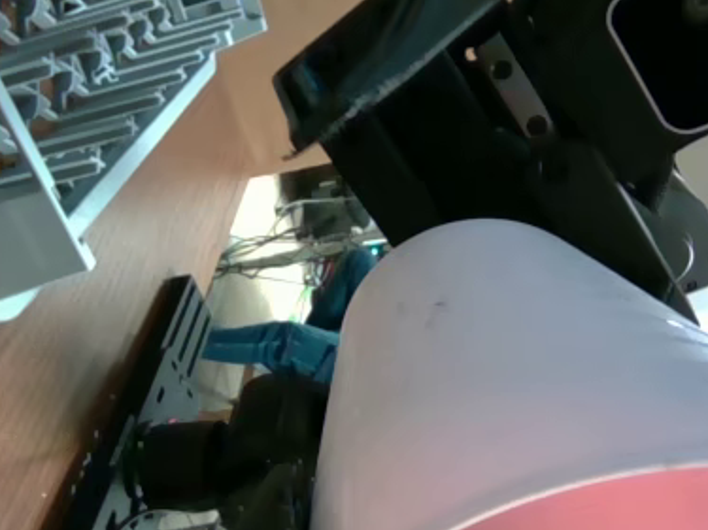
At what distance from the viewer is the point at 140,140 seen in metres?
0.435

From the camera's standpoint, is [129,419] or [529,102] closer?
[529,102]

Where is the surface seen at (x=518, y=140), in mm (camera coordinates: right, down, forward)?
(46, -35, 180)

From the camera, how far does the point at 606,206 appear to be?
0.174m

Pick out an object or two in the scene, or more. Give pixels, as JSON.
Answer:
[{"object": "pink cup", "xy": [552, 374]}]

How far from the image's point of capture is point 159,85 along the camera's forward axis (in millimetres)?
468

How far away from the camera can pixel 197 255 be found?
649 mm

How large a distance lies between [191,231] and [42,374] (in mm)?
287

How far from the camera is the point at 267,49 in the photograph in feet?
2.645

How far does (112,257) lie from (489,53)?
393mm

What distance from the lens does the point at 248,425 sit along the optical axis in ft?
1.243

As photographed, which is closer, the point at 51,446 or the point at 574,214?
the point at 574,214

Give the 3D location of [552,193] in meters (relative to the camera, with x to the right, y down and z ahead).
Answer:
(0.055, -0.020, 0.178)

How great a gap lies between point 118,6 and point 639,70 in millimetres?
418

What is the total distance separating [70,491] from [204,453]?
9.3 centimetres

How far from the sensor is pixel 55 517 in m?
0.368

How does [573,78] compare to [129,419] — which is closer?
[573,78]

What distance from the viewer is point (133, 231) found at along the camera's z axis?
524 mm
